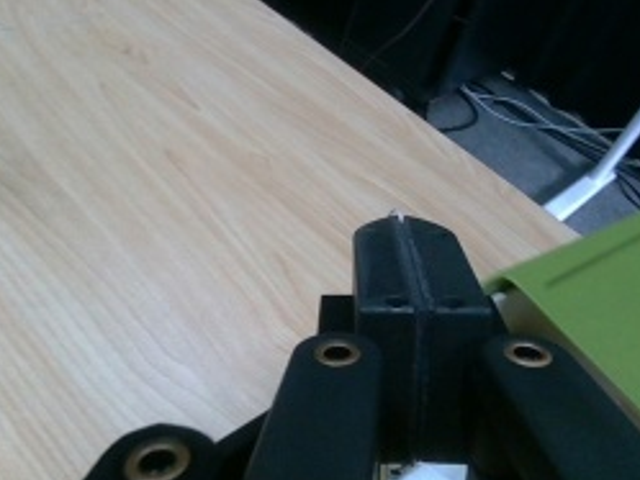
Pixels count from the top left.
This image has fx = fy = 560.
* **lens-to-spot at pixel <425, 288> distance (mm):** 88
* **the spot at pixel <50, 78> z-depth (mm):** 433
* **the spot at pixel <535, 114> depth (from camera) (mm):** 1964
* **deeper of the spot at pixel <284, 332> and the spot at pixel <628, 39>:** spot at pixel <628, 39>
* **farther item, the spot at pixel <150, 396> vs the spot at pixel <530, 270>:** spot at pixel <150, 396>
